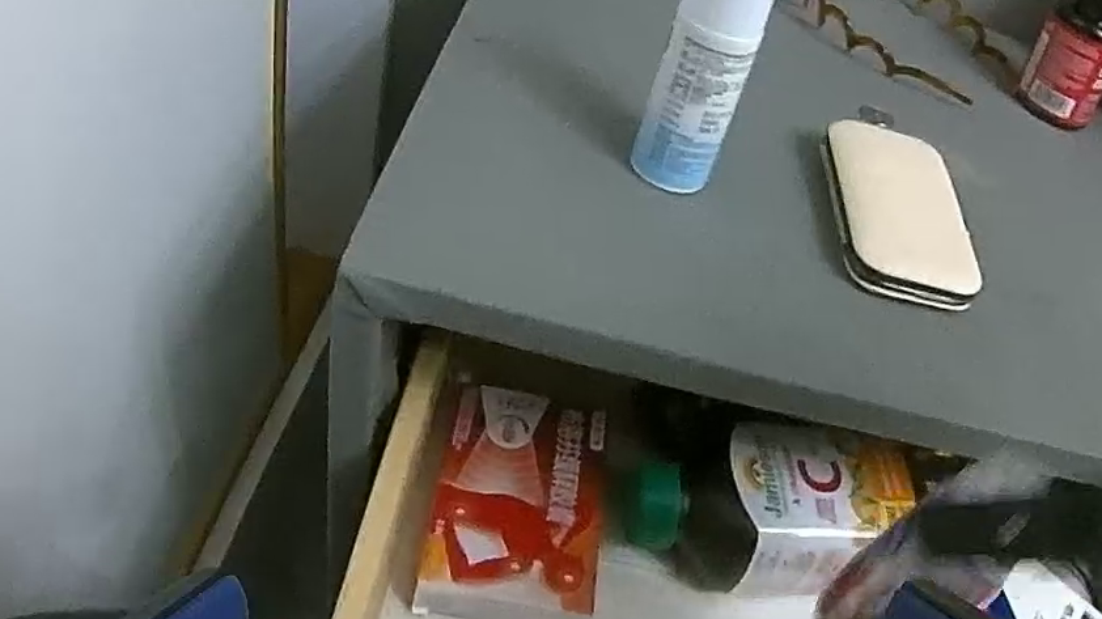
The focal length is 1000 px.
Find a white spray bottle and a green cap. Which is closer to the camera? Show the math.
White spray bottle: pixel (712, 47), depth: about 37.0 cm
Green cap: pixel (653, 504), depth: about 43.3 cm
Comparison: 37.0 < 43.3
Answer: white spray bottle
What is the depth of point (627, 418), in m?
0.47
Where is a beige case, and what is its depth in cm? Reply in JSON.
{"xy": [903, 224], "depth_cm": 42.2}
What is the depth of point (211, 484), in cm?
67.9
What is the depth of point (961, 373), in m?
0.39
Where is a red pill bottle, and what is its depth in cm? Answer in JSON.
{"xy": [1079, 51], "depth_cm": 51.0}
